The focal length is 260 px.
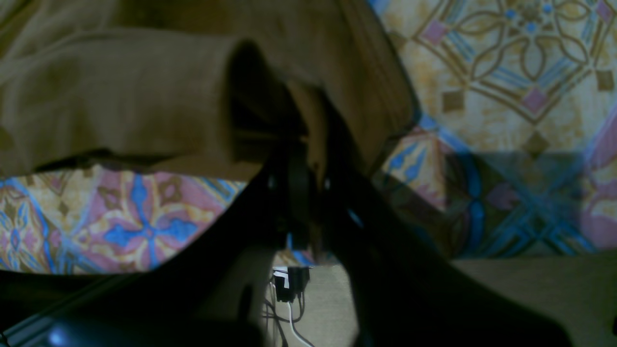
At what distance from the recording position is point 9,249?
18.2 centimetres

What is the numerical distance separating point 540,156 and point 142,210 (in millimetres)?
188

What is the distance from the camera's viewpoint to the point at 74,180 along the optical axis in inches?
6.23

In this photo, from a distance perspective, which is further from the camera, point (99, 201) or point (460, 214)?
point (99, 201)

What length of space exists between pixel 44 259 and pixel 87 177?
0.07m

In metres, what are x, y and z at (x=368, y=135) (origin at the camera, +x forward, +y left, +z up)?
(0.103, -0.023, 0.015)

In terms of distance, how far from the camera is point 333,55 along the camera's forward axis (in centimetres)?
10.3

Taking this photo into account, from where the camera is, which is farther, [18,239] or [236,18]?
[18,239]

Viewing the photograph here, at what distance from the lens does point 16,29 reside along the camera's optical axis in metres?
0.14

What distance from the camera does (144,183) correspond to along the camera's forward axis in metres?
0.14

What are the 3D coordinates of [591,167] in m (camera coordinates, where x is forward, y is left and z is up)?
(0.096, -0.104, 0.002)

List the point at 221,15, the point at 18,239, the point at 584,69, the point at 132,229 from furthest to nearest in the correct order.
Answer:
the point at 18,239 → the point at 132,229 → the point at 221,15 → the point at 584,69

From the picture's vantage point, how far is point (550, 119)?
0.10 m

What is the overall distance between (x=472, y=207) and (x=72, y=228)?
0.723ft

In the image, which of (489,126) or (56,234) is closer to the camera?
(489,126)

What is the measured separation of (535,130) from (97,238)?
0.23 m

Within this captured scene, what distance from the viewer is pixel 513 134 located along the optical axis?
100 millimetres

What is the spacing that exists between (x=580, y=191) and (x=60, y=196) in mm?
265

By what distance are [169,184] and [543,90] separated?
170 mm

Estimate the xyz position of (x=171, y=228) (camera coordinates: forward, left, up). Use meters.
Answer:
(0.144, 0.075, -0.030)

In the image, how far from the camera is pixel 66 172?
16.0cm

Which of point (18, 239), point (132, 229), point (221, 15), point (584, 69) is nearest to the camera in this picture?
point (584, 69)

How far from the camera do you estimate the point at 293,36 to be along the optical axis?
0.356 feet
